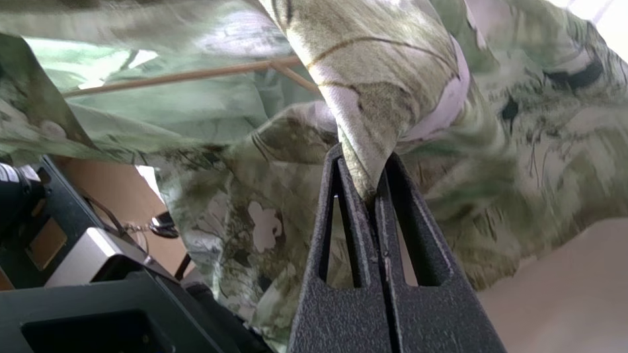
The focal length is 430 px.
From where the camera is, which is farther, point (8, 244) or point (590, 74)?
point (8, 244)

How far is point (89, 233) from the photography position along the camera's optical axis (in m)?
0.563

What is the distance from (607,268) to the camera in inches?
11.92

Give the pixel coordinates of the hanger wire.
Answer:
(170, 79)

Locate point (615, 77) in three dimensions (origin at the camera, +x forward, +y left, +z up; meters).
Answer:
(0.248, -0.183, 0.060)

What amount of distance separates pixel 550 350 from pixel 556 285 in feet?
0.167

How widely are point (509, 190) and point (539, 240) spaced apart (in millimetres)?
58

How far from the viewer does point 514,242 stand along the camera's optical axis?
12.12 inches

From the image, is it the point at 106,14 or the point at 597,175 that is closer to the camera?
the point at 106,14

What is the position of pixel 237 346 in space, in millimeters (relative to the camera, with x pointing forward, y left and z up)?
(530, 94, -210)

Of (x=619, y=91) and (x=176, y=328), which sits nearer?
(x=619, y=91)

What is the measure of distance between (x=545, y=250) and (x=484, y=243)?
0.054 meters

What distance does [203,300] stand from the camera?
55.4cm

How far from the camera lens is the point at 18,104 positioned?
21.3 centimetres

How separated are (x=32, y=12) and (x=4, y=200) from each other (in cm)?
53.5

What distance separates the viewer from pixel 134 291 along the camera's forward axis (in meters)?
0.493

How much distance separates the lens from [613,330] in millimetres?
301

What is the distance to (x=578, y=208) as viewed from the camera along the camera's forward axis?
0.974ft
